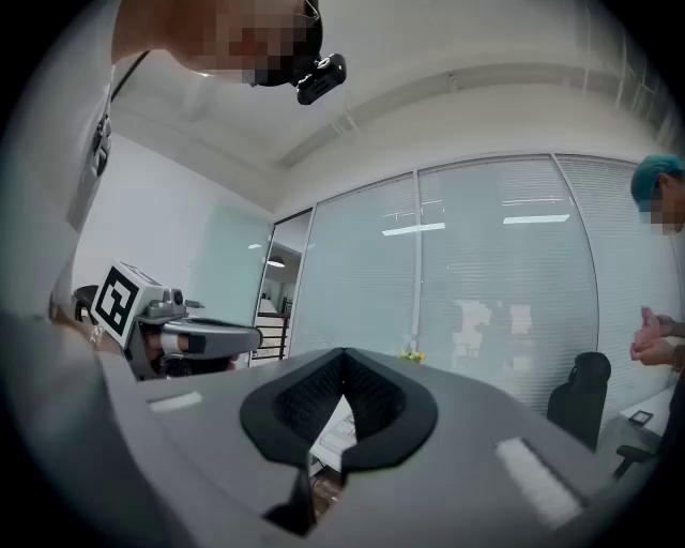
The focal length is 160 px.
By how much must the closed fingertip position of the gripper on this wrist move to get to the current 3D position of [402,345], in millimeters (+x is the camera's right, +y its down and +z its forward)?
(349, 401, 770)

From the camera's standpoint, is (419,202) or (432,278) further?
(419,202)

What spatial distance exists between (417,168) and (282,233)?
226.1cm

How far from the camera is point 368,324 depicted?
1.044m

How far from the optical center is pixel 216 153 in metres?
1.656

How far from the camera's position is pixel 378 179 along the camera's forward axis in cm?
132.5

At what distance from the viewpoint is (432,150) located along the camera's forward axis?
1.091 meters

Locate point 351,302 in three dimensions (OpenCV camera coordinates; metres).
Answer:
(0.047, 0.248, 1.173)

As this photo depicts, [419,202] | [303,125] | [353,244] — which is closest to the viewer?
[419,202]

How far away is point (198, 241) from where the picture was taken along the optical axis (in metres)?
1.555

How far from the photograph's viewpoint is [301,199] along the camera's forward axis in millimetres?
2040

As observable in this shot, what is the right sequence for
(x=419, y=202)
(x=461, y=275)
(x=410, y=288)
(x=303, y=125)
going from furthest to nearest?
(x=303, y=125) → (x=419, y=202) → (x=410, y=288) → (x=461, y=275)

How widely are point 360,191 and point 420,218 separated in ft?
2.258

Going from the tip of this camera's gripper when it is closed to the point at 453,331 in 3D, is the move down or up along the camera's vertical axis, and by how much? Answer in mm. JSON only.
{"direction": "down", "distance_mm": 285}

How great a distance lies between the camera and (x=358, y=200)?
143.5 centimetres

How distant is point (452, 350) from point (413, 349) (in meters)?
0.212

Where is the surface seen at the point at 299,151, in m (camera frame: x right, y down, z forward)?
(-0.749, -1.908, 2.245)

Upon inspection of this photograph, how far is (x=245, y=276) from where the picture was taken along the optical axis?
2035 millimetres

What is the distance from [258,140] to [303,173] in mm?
984

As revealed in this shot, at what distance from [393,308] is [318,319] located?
0.646m

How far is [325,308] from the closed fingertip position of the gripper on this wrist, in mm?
1230

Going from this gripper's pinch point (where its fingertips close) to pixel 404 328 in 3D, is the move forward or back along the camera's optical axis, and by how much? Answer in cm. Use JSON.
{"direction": "forward", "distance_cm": 79.8}

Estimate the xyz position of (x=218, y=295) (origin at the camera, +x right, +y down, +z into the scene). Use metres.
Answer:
(-1.598, 0.346, 1.731)

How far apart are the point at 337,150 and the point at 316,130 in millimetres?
482

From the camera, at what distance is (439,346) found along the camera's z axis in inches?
30.14

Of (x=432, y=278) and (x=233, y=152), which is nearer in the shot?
(x=432, y=278)

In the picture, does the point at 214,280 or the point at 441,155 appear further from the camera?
the point at 214,280
